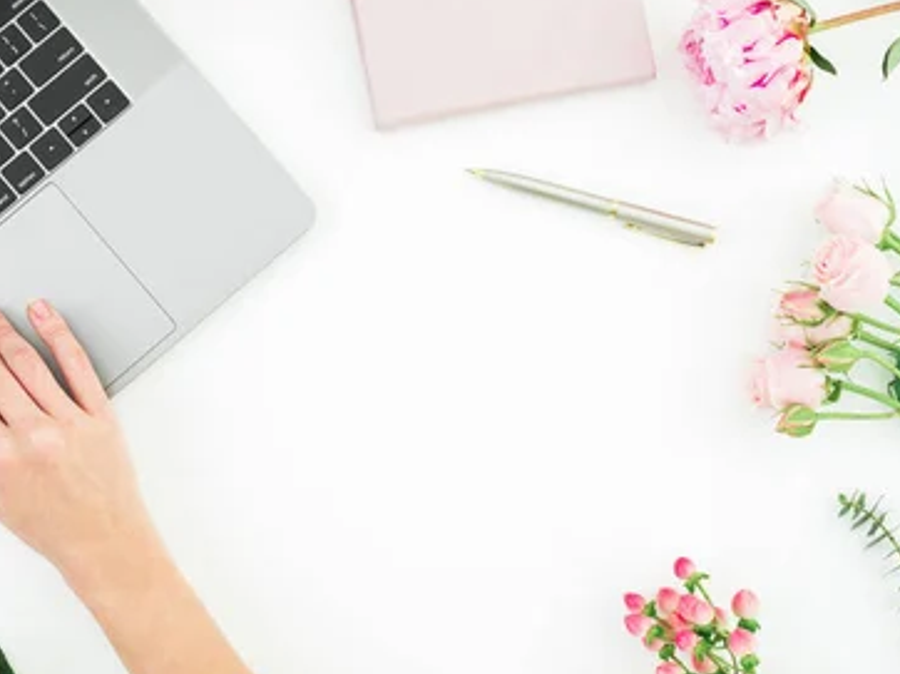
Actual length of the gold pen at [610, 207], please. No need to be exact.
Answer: 133 mm
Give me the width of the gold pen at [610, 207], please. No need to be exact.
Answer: 8 mm
